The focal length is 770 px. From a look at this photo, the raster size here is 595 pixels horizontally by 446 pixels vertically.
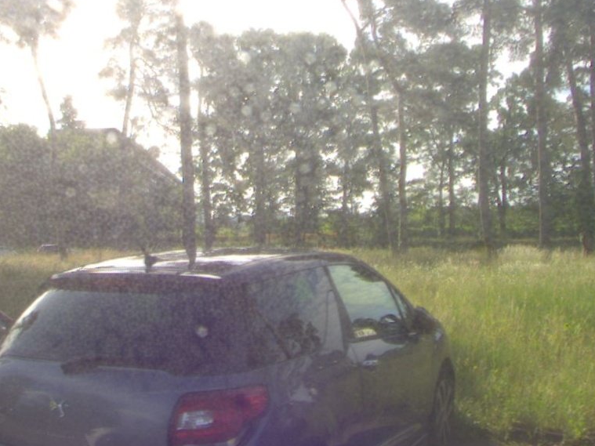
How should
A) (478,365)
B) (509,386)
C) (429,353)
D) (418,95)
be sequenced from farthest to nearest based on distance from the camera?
(418,95) > (478,365) > (509,386) > (429,353)

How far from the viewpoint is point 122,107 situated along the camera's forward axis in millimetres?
61621

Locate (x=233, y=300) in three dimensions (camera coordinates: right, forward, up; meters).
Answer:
(-0.27, 3.18, -0.31)

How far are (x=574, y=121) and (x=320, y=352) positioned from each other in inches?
2112

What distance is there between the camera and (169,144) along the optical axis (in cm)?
5798

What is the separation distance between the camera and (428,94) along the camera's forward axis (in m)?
57.0

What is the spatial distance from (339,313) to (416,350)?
45.9 inches

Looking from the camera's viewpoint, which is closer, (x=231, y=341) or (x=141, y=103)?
(x=231, y=341)

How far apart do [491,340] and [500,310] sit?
2543 mm

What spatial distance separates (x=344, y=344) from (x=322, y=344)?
0.15 m

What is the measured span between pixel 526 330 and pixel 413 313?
4.71 metres

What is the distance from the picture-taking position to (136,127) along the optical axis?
5897 cm

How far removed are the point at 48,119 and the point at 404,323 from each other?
41644 mm

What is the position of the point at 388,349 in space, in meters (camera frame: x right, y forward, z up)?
(0.48, 4.28, -0.66)

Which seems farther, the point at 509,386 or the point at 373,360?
the point at 509,386

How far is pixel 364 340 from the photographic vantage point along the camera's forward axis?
4.02 m

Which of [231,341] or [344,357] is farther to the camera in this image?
[344,357]

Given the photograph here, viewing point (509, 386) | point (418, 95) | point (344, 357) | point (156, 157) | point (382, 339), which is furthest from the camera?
point (156, 157)

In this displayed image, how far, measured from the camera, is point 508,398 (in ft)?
20.9

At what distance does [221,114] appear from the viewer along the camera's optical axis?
2062 inches

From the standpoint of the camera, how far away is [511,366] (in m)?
7.09

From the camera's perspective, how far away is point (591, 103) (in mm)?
51766

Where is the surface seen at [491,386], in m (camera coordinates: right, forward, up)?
(1.54, 6.53, -1.29)
